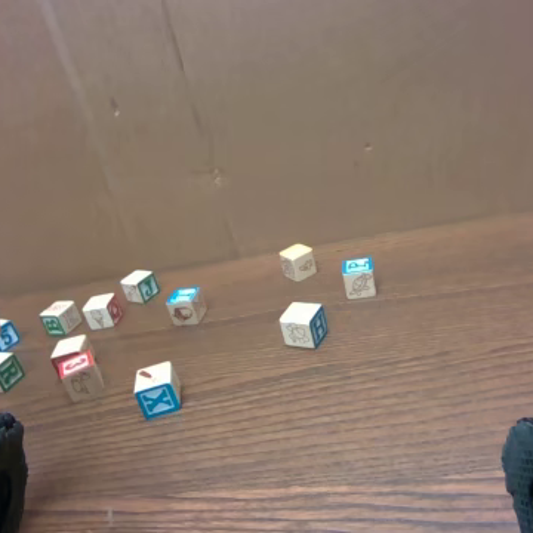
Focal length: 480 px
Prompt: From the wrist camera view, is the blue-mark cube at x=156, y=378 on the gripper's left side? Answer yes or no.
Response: yes

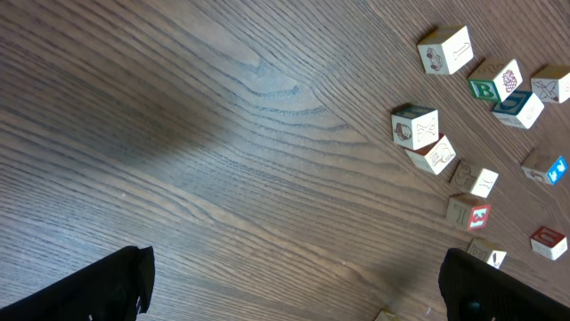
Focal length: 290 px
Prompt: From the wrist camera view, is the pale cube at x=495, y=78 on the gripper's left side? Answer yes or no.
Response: no

